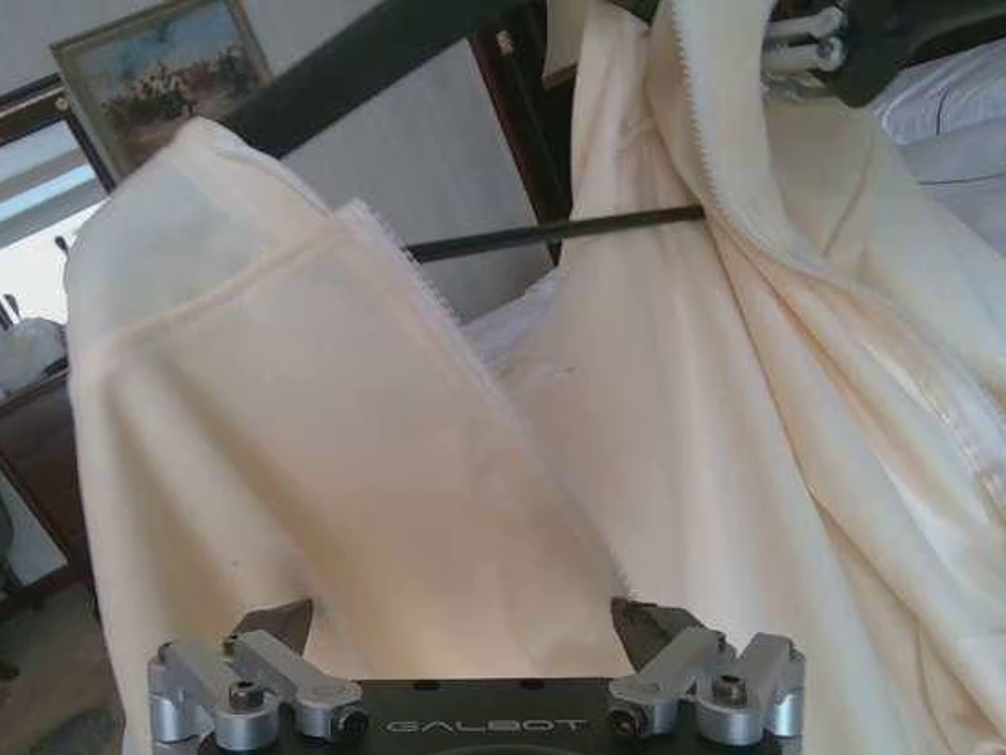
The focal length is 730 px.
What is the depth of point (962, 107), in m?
1.366
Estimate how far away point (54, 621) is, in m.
3.040
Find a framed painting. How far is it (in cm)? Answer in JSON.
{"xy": [184, 59], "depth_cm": 313.6}
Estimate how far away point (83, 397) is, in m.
0.201
